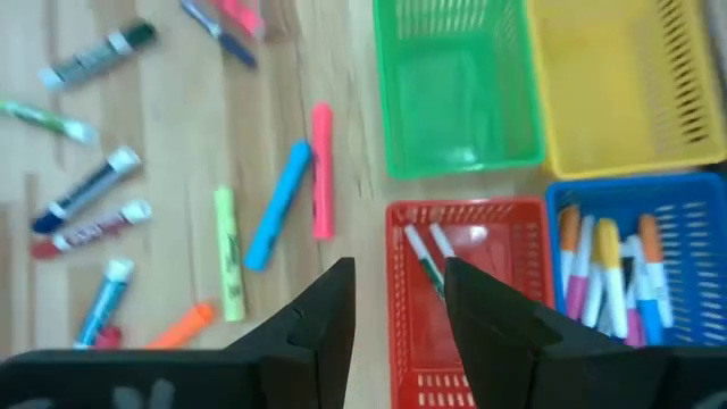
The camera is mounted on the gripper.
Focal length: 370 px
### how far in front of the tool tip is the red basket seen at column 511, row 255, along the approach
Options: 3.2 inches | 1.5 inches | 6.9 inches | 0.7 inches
6.9 inches

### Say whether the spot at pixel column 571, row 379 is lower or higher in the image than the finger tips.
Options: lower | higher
lower

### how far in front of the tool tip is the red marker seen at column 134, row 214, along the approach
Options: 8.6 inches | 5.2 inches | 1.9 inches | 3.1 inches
8.6 inches

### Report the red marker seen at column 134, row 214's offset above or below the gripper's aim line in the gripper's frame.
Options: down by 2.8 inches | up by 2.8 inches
down by 2.8 inches

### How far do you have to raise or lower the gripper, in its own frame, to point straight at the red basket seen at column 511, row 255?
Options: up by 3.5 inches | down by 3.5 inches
down by 3.5 inches

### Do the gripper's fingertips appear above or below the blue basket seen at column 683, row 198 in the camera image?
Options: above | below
below

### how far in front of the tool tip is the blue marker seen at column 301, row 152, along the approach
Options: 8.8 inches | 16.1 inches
8.8 inches

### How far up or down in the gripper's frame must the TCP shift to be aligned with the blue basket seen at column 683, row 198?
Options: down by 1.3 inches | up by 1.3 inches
down by 1.3 inches

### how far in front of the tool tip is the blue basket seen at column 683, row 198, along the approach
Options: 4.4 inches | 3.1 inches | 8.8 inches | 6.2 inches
6.2 inches

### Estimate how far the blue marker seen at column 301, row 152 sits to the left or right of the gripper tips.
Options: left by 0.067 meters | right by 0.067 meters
left by 0.067 meters

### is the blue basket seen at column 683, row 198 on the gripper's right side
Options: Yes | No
Yes

